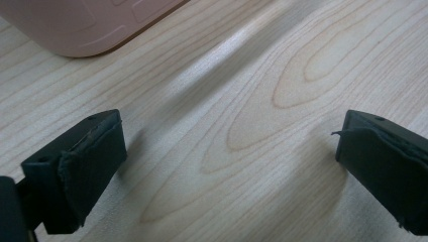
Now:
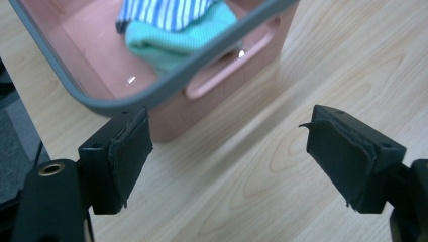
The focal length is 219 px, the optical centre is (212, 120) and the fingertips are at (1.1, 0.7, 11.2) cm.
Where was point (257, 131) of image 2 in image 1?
[252, 43]
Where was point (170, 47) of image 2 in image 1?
out of view
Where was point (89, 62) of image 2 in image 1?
out of view
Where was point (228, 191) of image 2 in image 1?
[199, 141]
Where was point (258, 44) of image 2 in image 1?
out of view
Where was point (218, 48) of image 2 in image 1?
out of view
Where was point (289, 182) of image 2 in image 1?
[306, 124]
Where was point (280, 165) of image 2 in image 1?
[290, 98]
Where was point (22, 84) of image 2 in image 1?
out of view
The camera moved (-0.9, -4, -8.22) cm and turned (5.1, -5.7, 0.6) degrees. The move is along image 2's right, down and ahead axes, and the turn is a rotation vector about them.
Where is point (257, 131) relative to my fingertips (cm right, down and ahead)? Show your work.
Match in image 1: (252, 43)
Lens distortion: small
Without the rotation = (252, 43) rotated by (-5.1, 5.7, -0.6) degrees = (273, 62)
Parallax in y = 62 − 131 = -69 px
Pixels from centre = 62 − 120 = -58 px
Depth = (focal length × move down − pixels from centre × move ahead) / parallax = (219 × (-4) − (-58) × (-8.22)) / (-69) = (-876 − 476.76) / (-69) = -1352.76 / (-69) = 19.6 cm
Right of the camera = (x − centre x) × depth / focal length = (257 − 212) × 19.6 / 219 = 4.0 cm
Down from the camera = (y − centre y) × depth / focal length = (131 − 120) × 19.6 / 219 = 1.0 cm
Offset = (right, down, depth) − fingertips = (4.0, 1.0, 19.6) − (1.1, 0.7, 11.2) = (2.9, 0.3, 8.4) cm
Between the fingers? no
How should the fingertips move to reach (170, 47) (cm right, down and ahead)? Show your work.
Match in image 1: out of view, so can't triangulate
Depth by eye ≈ 19.5 cm
Right of the camera = (x − centre x) × depth / focal length = (170 − 212) × 19.5 / 219 = -3.7 cm
Down from the camera = (y − centre y) × depth / focal length = (47 − 120) × 19.5 / 219 = -6.5 cm
Offset = (right, down, depth) − fingertips = (-3.7, -6.5, 19.5) − (1.1, 0.7, 11.2) = (-4.8, -7.2, 8.3) cm
Between the fingers? no
